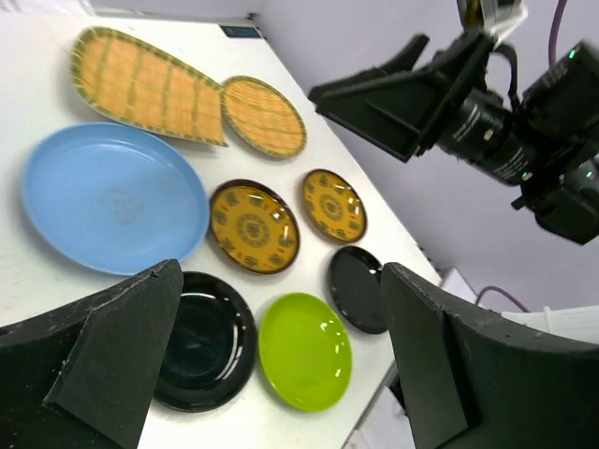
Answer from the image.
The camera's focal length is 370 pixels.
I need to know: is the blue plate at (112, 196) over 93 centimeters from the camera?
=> no
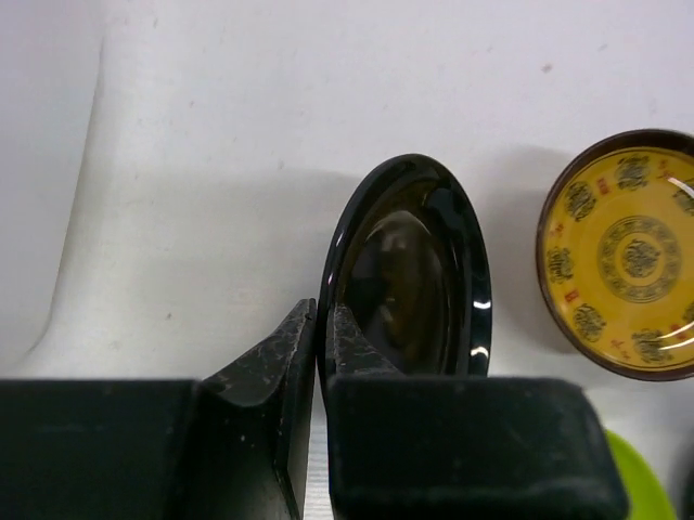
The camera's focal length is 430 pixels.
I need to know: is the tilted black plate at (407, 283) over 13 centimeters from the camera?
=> yes
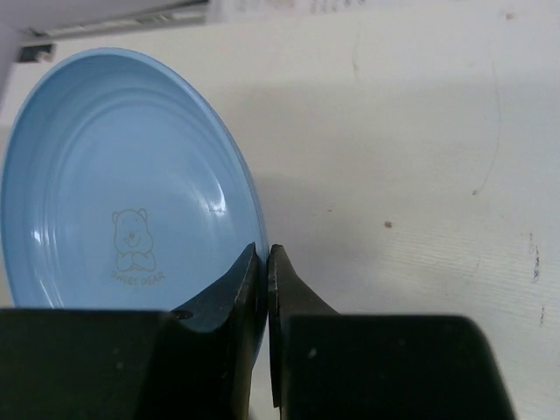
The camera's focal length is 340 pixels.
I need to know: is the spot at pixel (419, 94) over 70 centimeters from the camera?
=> no
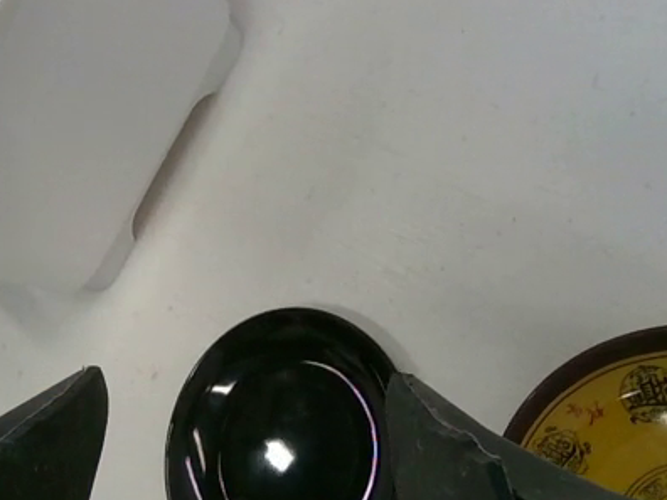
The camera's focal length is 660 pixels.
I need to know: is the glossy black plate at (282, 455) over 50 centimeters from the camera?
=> no
